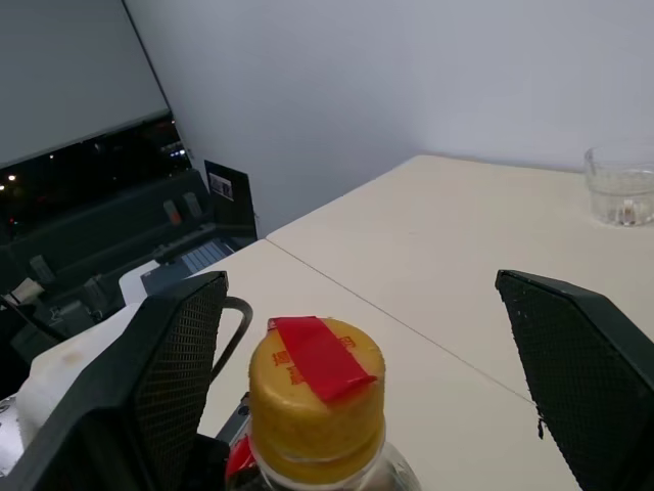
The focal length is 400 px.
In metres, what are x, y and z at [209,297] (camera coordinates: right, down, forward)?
(-0.024, 0.011, 0.087)

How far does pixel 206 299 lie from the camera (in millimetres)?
85

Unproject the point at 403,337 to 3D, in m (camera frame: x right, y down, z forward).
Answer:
(0.085, 0.092, 0.416)

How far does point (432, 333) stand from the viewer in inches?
16.10

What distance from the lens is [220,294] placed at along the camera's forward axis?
9.1cm

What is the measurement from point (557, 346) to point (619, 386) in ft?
0.052

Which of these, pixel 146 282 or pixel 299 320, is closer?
pixel 299 320

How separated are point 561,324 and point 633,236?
49.2cm

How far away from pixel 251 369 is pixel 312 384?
0.053ft

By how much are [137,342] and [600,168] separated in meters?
0.571

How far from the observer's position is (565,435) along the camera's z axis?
7.5 centimetres

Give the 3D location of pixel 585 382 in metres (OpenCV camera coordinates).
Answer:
(0.046, 0.023, 0.069)

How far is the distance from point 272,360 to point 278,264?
0.554m

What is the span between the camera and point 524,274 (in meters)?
0.097

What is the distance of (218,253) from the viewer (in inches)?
40.30

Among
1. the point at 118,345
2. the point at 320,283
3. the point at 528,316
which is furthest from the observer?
the point at 320,283

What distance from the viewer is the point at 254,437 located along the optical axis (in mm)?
88

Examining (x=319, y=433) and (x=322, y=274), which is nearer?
(x=319, y=433)

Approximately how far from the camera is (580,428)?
0.233ft

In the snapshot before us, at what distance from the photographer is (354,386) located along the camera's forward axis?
7.9 cm

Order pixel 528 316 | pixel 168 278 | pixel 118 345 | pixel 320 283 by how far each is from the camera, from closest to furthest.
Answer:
pixel 118 345 → pixel 528 316 → pixel 320 283 → pixel 168 278

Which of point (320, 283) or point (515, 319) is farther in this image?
point (320, 283)
